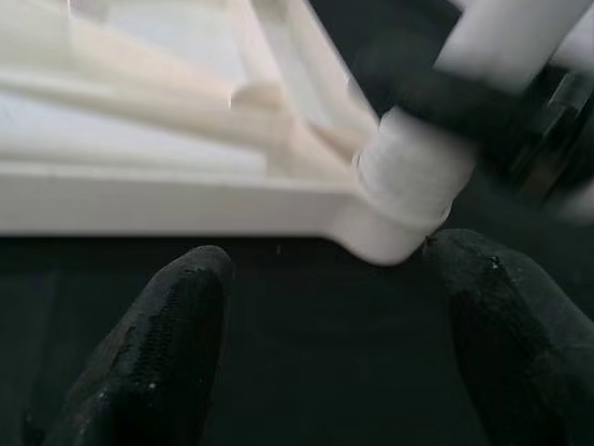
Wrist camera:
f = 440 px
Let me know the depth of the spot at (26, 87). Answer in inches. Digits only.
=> 7.1
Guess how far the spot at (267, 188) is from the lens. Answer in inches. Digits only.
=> 7.1
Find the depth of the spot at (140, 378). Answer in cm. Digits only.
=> 6.0
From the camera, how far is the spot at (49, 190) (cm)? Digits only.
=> 15.7
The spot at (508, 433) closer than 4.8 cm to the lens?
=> No
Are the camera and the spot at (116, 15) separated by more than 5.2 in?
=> Yes
